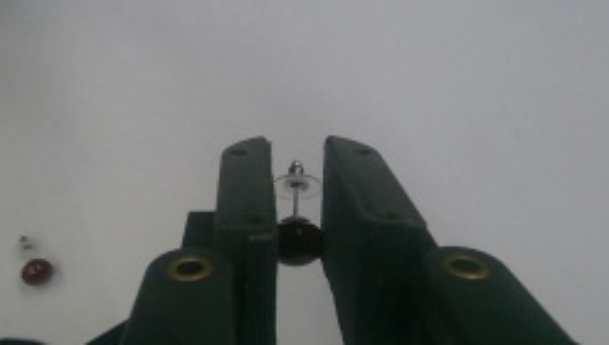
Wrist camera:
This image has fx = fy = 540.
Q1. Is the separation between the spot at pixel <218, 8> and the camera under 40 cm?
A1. Yes.

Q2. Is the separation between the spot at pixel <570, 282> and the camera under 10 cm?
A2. No.

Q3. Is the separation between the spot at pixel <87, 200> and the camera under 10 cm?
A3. No.

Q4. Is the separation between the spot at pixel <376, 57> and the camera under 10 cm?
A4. No.

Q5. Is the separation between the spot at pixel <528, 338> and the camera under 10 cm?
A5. Yes.

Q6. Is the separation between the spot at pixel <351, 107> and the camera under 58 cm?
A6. Yes.

